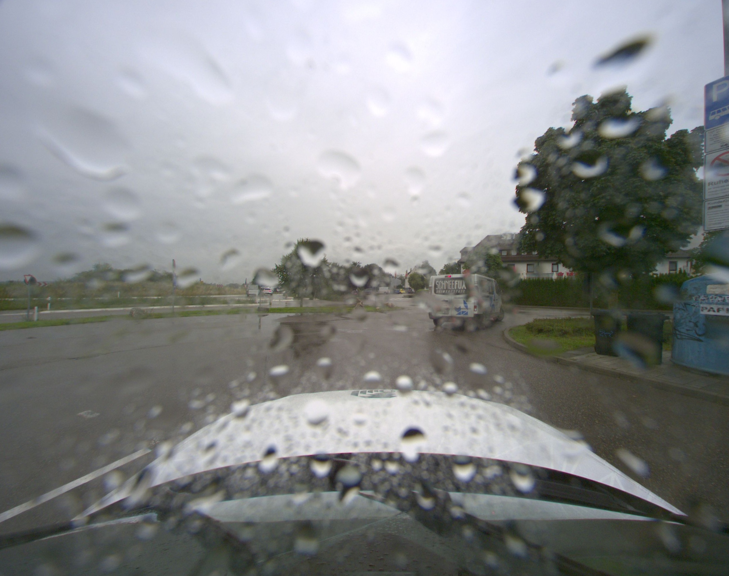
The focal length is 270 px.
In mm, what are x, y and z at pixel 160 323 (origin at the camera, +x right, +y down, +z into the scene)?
(-8609, 1498, 11245)

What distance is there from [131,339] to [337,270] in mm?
44233

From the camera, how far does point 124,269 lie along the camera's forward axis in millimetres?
53307

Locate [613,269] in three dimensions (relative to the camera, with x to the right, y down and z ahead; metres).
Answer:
(7.32, -0.50, 8.18)

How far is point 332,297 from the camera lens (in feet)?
146

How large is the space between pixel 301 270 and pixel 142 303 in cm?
2177

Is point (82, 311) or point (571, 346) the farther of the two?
point (82, 311)

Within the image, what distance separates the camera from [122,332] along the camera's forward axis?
358 inches

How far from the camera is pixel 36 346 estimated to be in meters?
6.96

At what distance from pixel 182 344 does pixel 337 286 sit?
4509 centimetres

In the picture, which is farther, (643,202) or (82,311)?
(82,311)

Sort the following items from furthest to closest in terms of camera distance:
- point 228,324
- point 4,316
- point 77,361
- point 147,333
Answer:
point 4,316
point 228,324
point 147,333
point 77,361

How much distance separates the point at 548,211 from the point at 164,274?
6915 centimetres

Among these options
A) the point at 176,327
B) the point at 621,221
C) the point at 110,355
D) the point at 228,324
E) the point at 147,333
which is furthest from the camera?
the point at 228,324

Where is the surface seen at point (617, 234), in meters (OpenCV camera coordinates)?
(6.66, -1.38, 7.33)

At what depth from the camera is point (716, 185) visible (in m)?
5.21

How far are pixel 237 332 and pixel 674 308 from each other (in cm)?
1078

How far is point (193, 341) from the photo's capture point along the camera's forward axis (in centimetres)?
754

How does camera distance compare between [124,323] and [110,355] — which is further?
[124,323]

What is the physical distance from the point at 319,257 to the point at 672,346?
62.6 feet

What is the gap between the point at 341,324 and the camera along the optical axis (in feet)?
36.6

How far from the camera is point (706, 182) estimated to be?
5.31 metres

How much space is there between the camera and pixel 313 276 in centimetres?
2172
